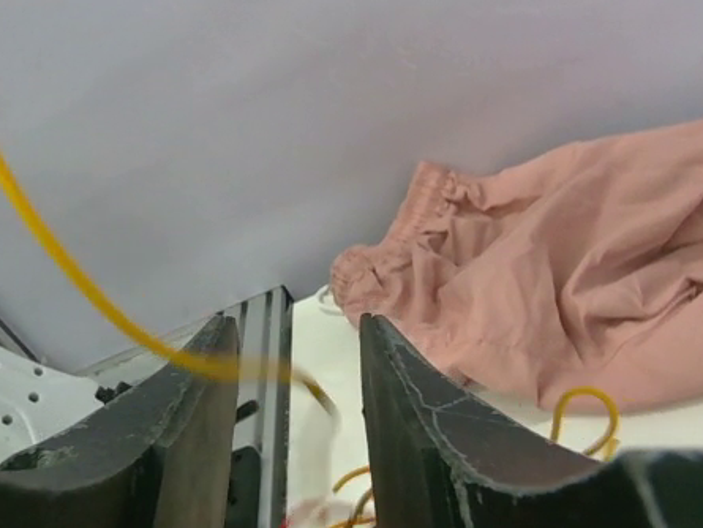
Prompt: What's the camera depth reading for the surface at <390, 381> (centimeters)?
Response: 10.4 cm

Prompt: What's the distance from my viewpoint to the surface at <63, 456> (centimeters)?
Response: 7.3 cm

Prompt: Report the point-to-point distance between the surface at <63, 456> and the surface at <585, 236>. Give it in centimeters.
Response: 46.1 cm

Prompt: For this image, determine the depth of the surface at <585, 236>. Give it in centimeters.
Response: 48.9 cm

Prompt: Depth reading at the surface at <267, 155> (centimeters)?
Response: 63.4 cm

Prompt: Find the depth of the surface at <473, 299>. Give it in centimeters.
Response: 45.8 cm

